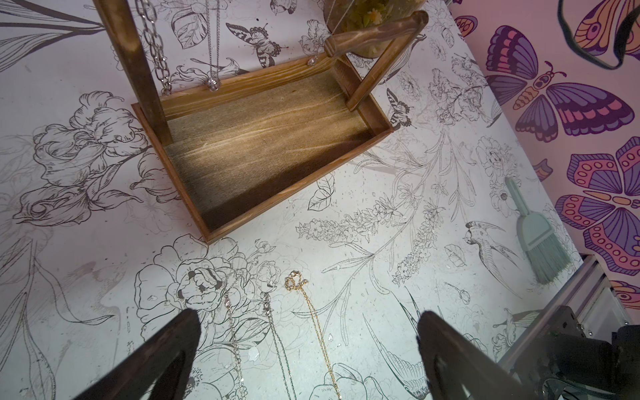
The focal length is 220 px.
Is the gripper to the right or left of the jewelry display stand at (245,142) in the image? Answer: Right.
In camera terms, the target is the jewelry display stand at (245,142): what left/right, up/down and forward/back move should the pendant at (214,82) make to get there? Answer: 2.3 centimetres to the right / 5.4 centimetres down / 3.9 centimetres forward.
